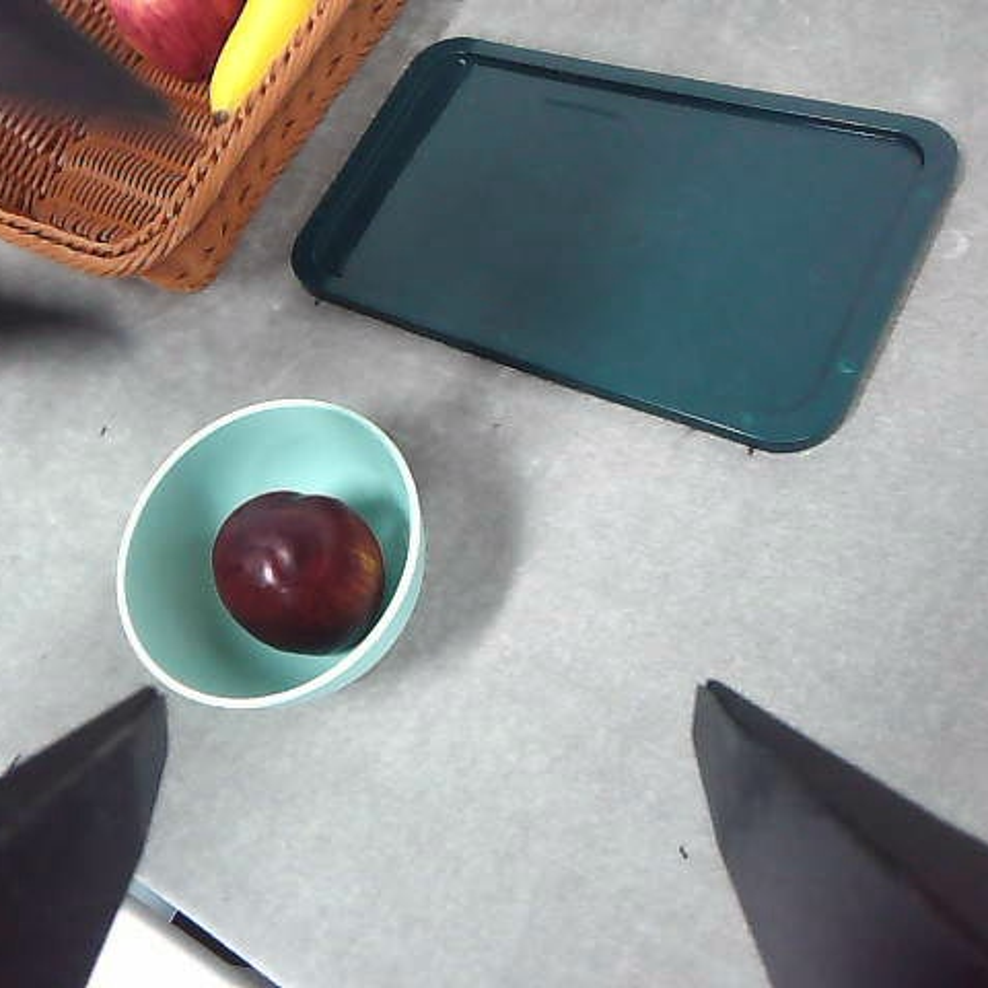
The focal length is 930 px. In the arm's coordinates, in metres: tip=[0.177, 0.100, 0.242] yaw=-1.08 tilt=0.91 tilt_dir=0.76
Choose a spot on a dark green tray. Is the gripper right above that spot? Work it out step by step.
Dark green tray: pixel (641, 229)
Where the gripper would land: (640, 884)
Error right in the picture ~ 0.026 m
Error up in the picture ~ 0.266 m
Picture right, in the arm's axes = (cos(yaw), sin(yaw)) = (cos(-1.08), sin(-1.08)) = (0.471, -0.882)
Picture up, in the arm's axes = (-sin(yaw), cos(yaw)) = (0.882, 0.471)
Move = error right * picture right + error up * picture up = 0.026 * (0.471, -0.882) + 0.266 * (0.882, 0.471) = (0.247, 0.102) m
New position = tip + move = (0.177, 0.100) + (0.247, 0.102) = (0.424, 0.202) m
Length of the move = sqrt(0.247**2 + 0.102**2) = 0.267 m
Lined up (within 0.02 m)? 0.267 >= 0.02, so no
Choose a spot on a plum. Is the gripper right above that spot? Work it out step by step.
Plum: pixel (301, 571)
Where the gripper would land: (640, 884)
Error right in the picture ~ -0.100 m
Error up in the picture ~ 0.097 m
Picture right, in the arm's axes = (cos(yaw), sin(yaw)) = (cos(-1.08), sin(-1.08)) = (0.471, -0.882)
Picture up, in the arm's axes = (-sin(yaw), cos(yaw)) = (0.882, 0.471)
Move = error right * picture right + error up * picture up = -0.100 * (0.471, -0.882) + 0.097 * (0.882, 0.471) = (0.038, 0.134) m
New position = tip + move = (0.177, 0.100) + (0.038, 0.134) = (0.215, 0.234) m
Length of the move = sqrt(0.038**2 + 0.134**2) = 0.139 m
Lined up (within 0.02 m)? 0.139 >= 0.02, so no
